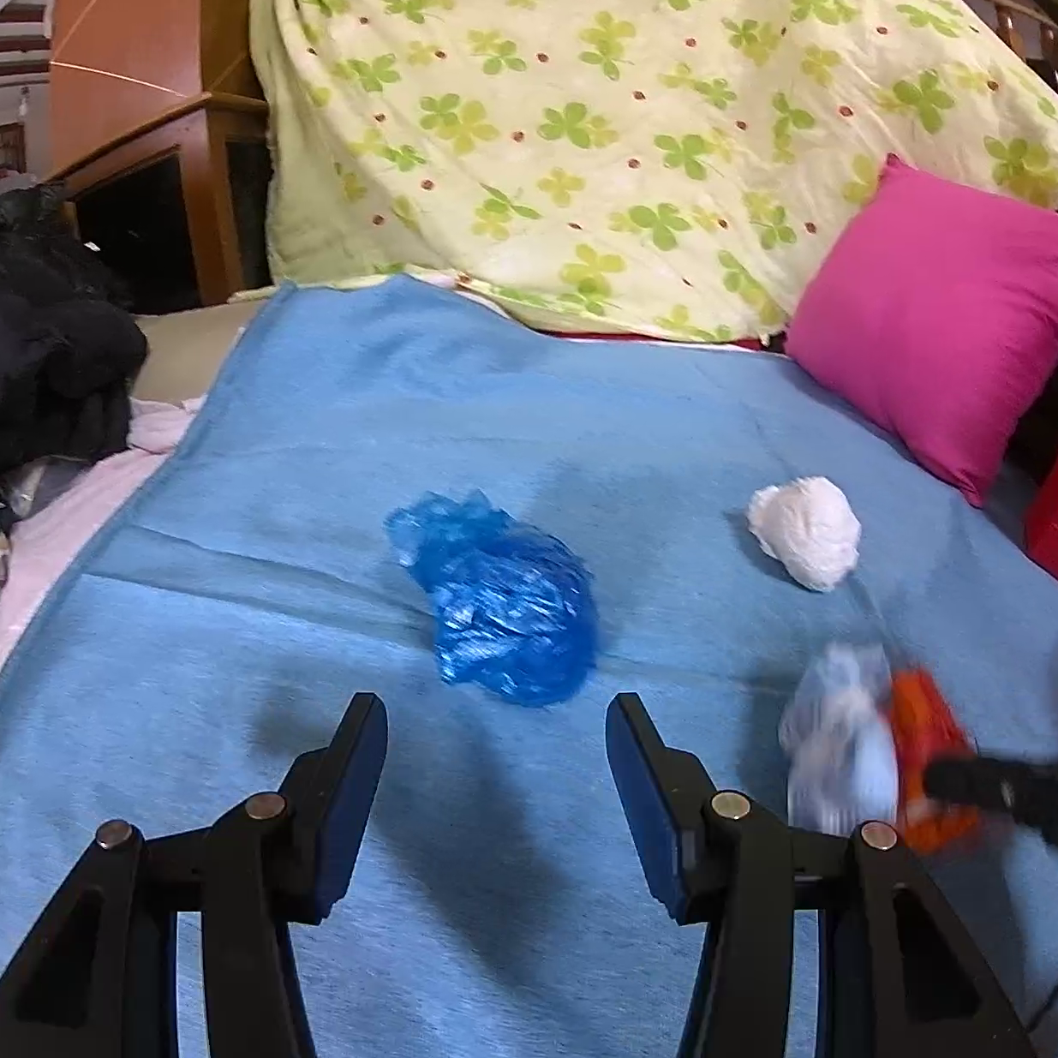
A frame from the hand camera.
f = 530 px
Would the blue plastic bag at (510,595) make it through a 0.03 m-wide passage? Answer: No
Which is more close to camera, the blue cloth at (500,947) or the blue plastic bag at (510,595)? Answer: The blue cloth
What distance separates the blue cloth at (500,947) from the blue plastic bag at (510,595)? Answer: 0.126 m
